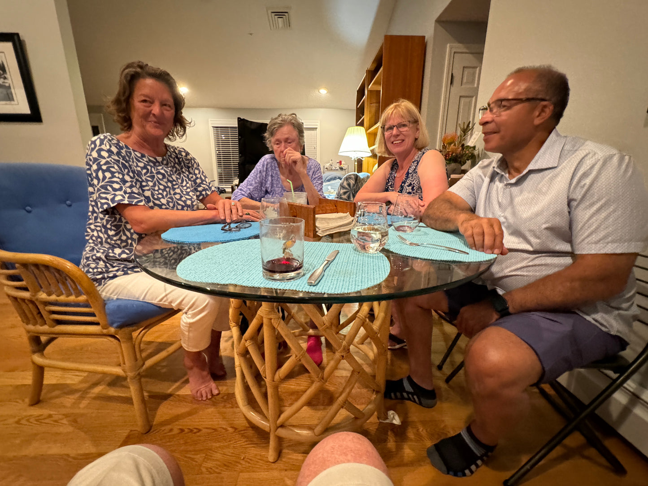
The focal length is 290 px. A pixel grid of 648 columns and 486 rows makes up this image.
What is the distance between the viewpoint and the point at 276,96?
6.84m

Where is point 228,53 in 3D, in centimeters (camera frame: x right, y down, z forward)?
(-172, -344, 525)

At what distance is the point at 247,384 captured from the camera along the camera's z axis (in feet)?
4.45

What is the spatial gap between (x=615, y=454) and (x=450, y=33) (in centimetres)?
304

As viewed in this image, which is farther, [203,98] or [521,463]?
[203,98]

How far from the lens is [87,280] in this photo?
95 centimetres

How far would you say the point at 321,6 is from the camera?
13.6ft

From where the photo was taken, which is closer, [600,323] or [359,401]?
[600,323]

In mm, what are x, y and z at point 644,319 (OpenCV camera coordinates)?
(1118, 268, 1012)

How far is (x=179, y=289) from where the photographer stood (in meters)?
1.06

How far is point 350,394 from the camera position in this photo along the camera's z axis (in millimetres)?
1328

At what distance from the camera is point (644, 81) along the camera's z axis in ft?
3.26

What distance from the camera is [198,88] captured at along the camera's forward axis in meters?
6.42

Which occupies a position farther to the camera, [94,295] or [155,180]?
[155,180]

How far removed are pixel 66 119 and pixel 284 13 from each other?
335cm

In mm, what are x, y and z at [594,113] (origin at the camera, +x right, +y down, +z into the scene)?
(1113, -532, 1192)

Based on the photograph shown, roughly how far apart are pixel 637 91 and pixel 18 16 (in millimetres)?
3829

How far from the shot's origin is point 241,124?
397 centimetres

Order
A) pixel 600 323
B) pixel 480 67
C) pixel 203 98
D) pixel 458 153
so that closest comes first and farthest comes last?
pixel 600 323, pixel 458 153, pixel 480 67, pixel 203 98

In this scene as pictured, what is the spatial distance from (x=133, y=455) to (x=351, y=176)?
2621mm

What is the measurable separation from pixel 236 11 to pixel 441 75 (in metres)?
3.41

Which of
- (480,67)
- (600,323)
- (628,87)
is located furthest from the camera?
(480,67)

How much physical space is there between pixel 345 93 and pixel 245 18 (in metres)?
2.91
